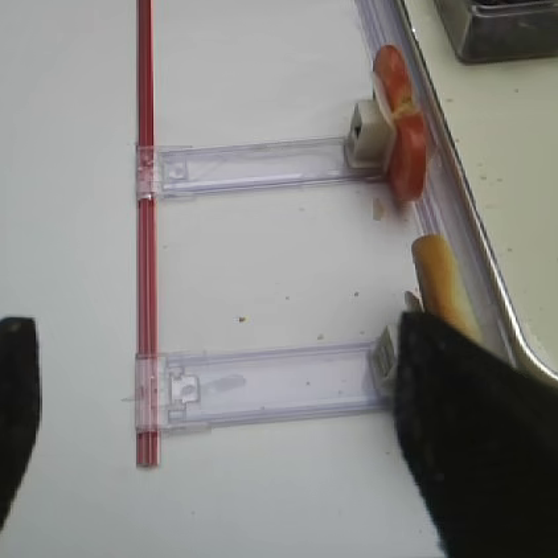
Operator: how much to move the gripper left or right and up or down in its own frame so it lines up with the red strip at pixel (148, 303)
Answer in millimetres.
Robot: Left 35 millimetres / down 110 millimetres
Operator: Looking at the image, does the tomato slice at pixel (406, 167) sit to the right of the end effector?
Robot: Yes
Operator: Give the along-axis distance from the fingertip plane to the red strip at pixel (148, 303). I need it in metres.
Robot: Approx. 0.214 metres
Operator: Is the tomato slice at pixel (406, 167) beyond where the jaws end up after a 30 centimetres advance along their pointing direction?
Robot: No
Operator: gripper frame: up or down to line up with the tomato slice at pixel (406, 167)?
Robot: Down
